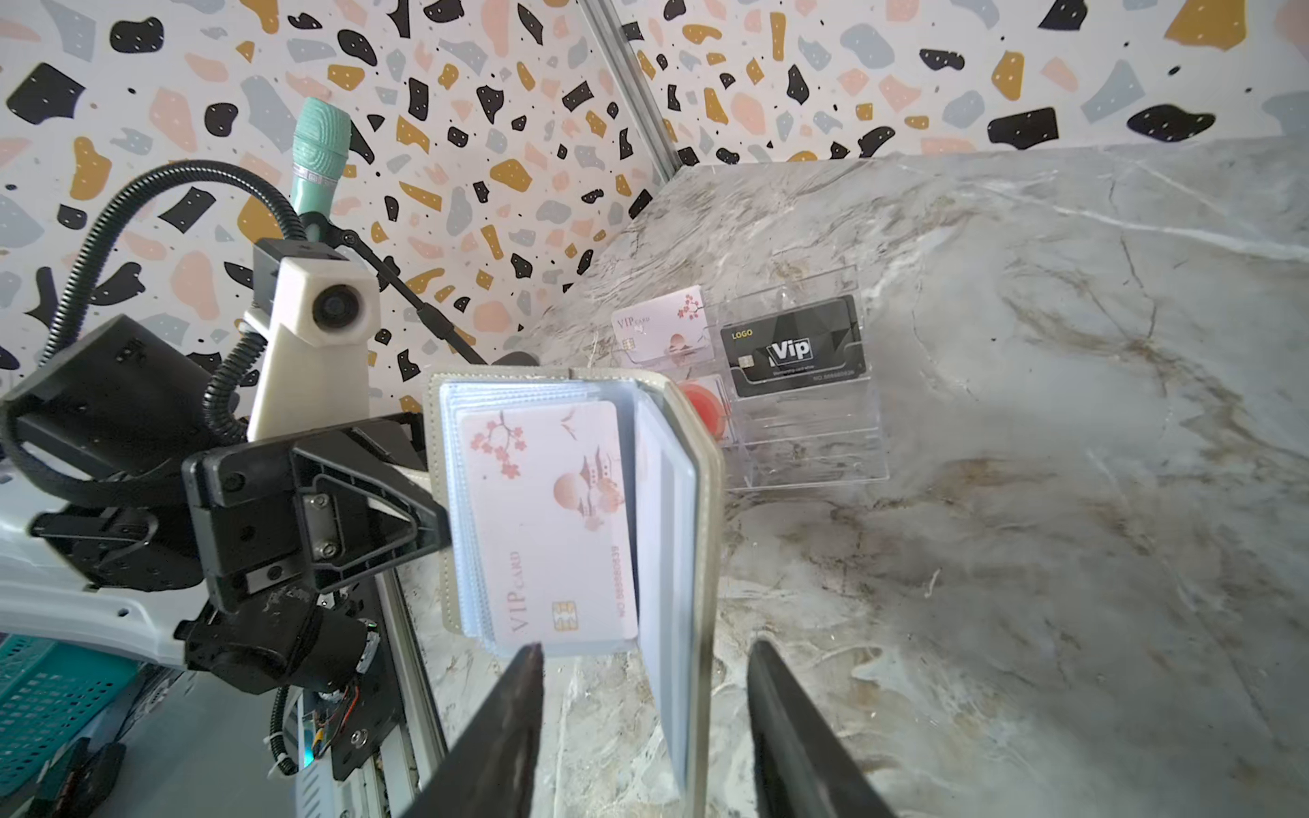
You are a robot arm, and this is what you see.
What's the actual width across the black VIP card at x=798, y=347 in millimeters? A rough figure will do.
54
Guess the length of the white-pinkish card at x=547, y=498. Use millimeters. A rough figure will do.
86
gripper aperture needed for the white-pinkish card at x=547, y=498 in millimeters? A rough figure will do.
56
So which is further, the white-pinkish card at x=547, y=498 or the black VIP card at x=798, y=347?
black VIP card
Next: overall length of the black VIP card at x=798, y=347. Use millimeters. A rough figure will do.
92
